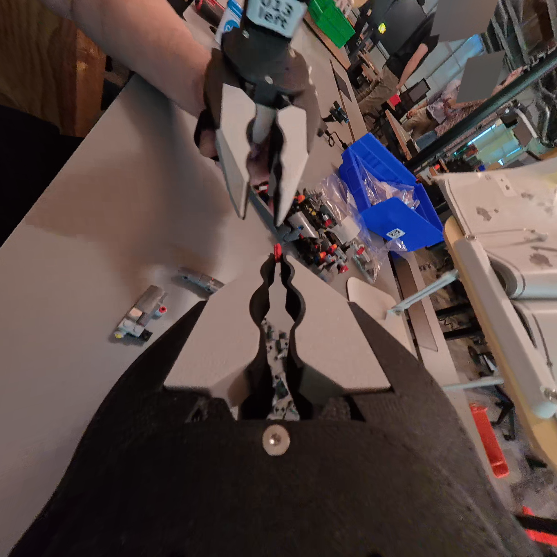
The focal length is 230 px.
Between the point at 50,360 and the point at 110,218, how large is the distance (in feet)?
0.407

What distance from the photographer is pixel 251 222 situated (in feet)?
1.073

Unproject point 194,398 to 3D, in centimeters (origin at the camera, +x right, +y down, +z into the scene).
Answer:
(-2.2, 3.1, 6.1)

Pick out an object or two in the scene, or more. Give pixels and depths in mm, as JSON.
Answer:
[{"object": "blue bin", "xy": [403, 223], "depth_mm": 549}, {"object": "grey table", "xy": [120, 211], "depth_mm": 222}]

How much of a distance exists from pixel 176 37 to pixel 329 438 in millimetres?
389

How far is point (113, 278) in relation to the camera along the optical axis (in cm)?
19.5

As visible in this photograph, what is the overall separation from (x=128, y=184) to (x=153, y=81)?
6.28 inches

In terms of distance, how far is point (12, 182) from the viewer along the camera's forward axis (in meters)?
0.276

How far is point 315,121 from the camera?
0.197 meters

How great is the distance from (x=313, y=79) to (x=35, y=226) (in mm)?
1053

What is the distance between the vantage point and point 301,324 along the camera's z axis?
0.083 meters

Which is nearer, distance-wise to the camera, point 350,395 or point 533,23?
point 350,395

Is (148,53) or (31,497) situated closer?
(31,497)

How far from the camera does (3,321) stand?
14.7 centimetres

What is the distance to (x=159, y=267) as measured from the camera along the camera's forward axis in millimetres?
222

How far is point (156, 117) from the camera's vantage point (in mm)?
299

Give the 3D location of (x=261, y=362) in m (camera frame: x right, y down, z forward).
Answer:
(-0.005, 0.027, 0.074)

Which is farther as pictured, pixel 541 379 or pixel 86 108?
pixel 86 108
